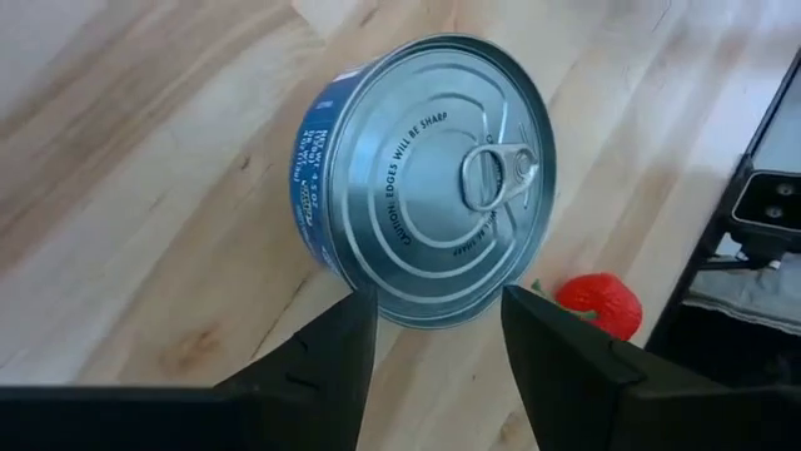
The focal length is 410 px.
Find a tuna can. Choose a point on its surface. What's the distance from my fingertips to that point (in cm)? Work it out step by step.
Where the fingertips would meet: at (441, 300), depth ~ 11.0 cm
Tuna can: at (423, 168), depth ~ 10.7 cm
Forward = object depth - fingertip depth = 10.7 - 11.0 = -0.3 cm
Right of the fingertips ~ -0.5 cm
Down from the fingertips ~ -3.5 cm
Straight-line distance = sqrt(forward**2 + right**2 + down**2) = sqrt((-0.3)**2 + (-0.5)**2 + (-3.5)**2) = 3.5 cm
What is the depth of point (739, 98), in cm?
27.4
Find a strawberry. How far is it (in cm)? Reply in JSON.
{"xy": [593, 295], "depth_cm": 18.9}
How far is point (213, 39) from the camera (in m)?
0.107
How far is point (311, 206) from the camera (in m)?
0.101
